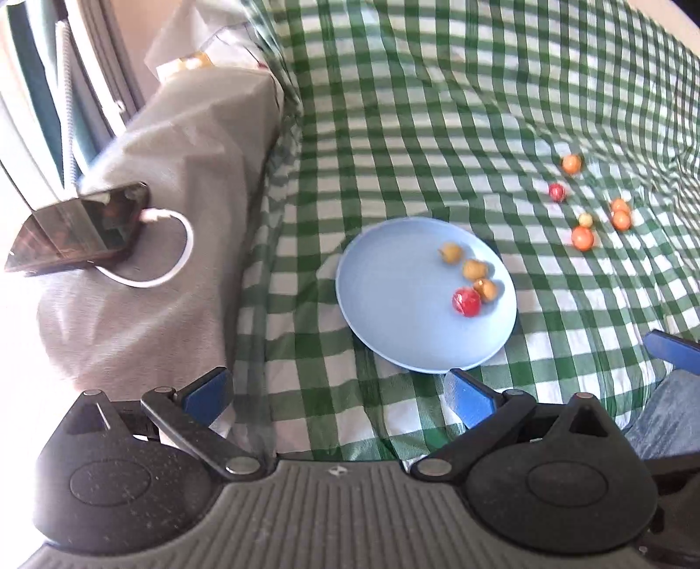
**Question:** Work out how far the surface at (277, 237) is from the camera's viewpoint.
**Answer:** Estimated at 15.1 inches.

**Question:** Camera-to-surface at (293, 352) range?
**Answer:** I'd say 11.7 inches.

**Question:** What depth does the camera see the surface at (294, 65) at?
**Answer:** Estimated at 19.3 inches.

**Question:** Need the farther of the surface at (69, 281) and the surface at (376, 321) from the camera.
**Answer:** I think the surface at (376, 321).

